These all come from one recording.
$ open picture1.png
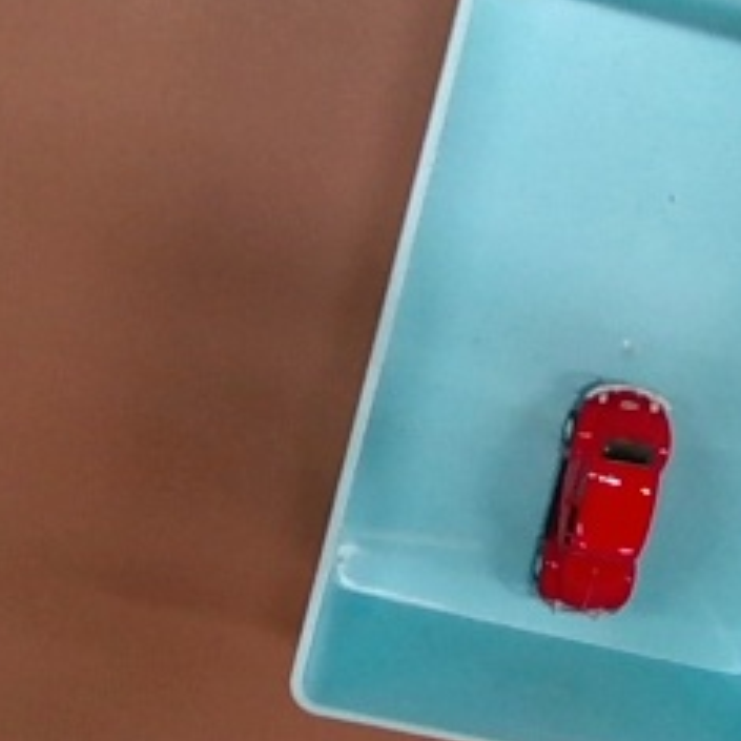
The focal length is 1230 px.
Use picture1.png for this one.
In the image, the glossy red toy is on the right.
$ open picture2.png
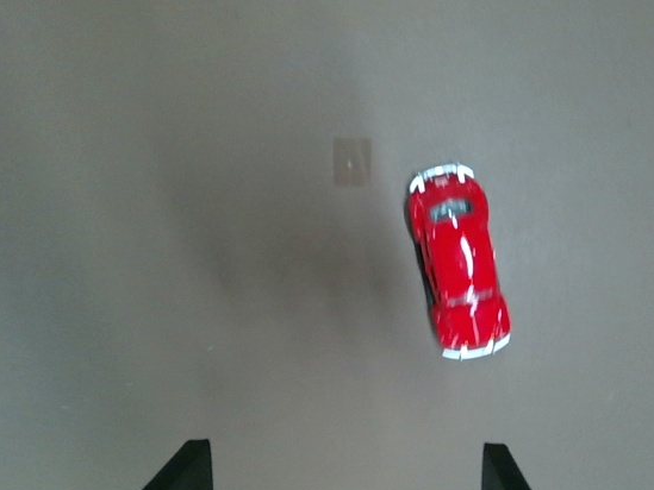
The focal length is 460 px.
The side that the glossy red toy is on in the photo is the right.
